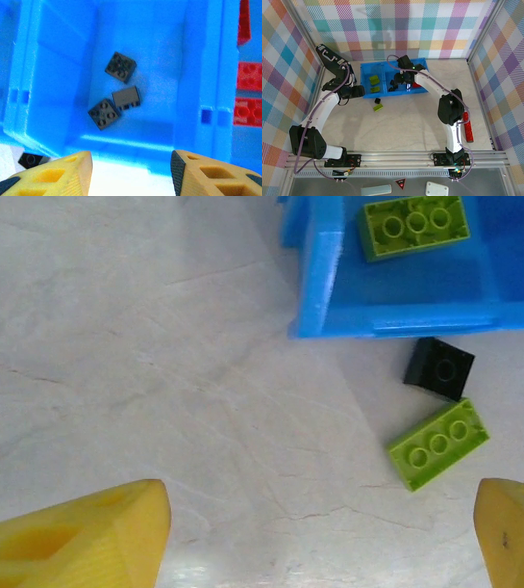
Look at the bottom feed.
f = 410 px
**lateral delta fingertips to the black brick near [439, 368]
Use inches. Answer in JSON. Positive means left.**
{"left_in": -2.9}

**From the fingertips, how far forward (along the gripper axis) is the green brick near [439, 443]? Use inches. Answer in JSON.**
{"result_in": 5.6}

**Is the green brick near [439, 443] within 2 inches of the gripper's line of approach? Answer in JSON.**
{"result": false}

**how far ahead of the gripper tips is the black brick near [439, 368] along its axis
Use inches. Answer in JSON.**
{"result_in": 5.9}

